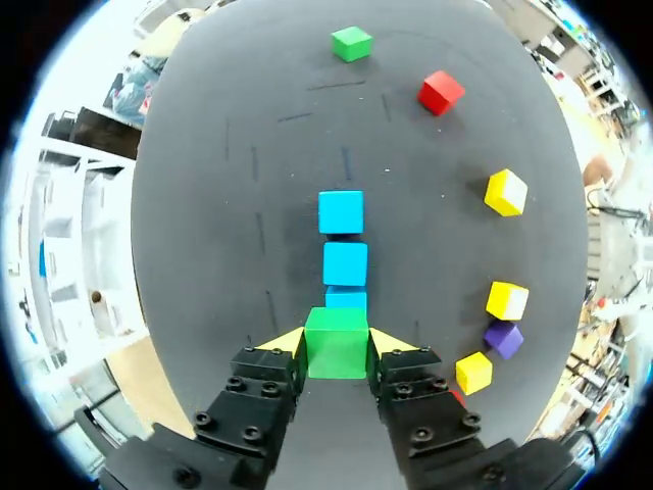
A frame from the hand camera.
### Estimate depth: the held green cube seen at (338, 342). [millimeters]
94 millimeters or so.

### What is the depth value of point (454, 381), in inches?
Depth: 7.1 inches.

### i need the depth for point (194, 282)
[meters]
About 0.194 meters.

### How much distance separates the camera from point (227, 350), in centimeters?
That's 19.6 centimeters.

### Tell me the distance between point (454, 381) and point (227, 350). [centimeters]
roughly 25.4 centimeters

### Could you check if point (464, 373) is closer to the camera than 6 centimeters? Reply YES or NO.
NO.

